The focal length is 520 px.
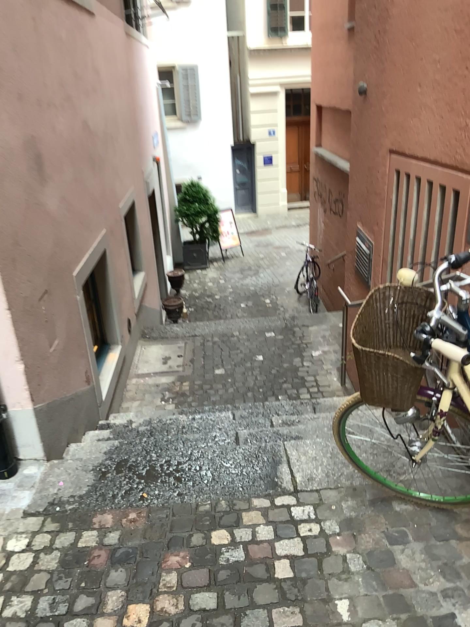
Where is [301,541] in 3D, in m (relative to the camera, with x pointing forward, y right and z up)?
(2.12, 0.27, -0.95)

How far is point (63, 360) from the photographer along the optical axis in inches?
124

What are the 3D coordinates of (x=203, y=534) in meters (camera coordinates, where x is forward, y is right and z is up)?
(2.19, -0.13, -0.95)

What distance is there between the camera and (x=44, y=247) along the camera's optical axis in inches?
116

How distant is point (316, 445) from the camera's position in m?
2.85

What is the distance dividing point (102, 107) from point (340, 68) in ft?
7.14

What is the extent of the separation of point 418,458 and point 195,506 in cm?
99

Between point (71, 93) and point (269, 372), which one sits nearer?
point (71, 93)

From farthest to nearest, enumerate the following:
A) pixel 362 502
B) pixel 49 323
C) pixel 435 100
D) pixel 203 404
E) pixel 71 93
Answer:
pixel 203 404 → pixel 71 93 → pixel 49 323 → pixel 435 100 → pixel 362 502

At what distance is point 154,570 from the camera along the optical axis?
202 centimetres

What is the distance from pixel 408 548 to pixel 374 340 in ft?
2.74

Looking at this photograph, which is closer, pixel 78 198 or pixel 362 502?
pixel 362 502

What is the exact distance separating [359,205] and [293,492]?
2.64m

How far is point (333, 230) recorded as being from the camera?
4.73 meters

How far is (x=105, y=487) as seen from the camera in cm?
253

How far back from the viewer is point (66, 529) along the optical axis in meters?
2.27

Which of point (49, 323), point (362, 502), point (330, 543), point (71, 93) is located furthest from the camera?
point (71, 93)

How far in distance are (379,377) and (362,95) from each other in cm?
290

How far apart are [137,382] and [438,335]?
11.8 feet

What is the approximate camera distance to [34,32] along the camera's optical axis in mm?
2986

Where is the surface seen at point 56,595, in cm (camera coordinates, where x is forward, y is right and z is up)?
(194, -66, -107)

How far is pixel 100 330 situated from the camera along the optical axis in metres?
4.44

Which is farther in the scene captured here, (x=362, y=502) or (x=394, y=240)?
(x=394, y=240)
